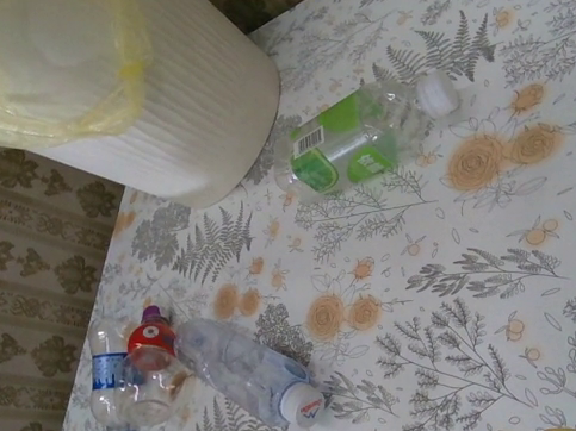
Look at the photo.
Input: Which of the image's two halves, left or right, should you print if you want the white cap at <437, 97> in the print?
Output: Right
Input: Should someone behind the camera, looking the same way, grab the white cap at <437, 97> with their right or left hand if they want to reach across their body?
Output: Left
